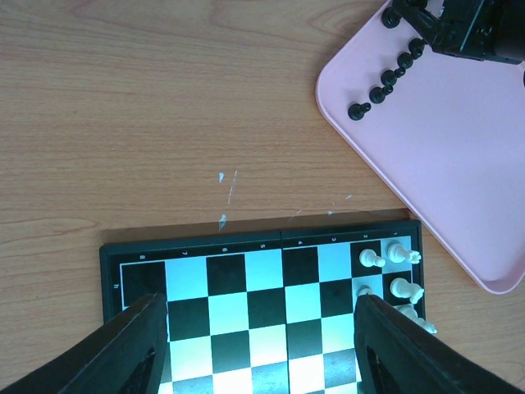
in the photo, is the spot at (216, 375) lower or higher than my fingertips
In the photo, the spot at (216, 375) appears lower than the fingertips.
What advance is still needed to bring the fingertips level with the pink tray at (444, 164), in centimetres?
About 24.3 centimetres, forward only.
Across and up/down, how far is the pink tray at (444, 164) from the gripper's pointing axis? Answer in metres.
Move 0.189 metres right and 0.035 metres down.
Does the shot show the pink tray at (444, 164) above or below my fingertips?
The pink tray at (444, 164) appears above the fingertips in the shot.
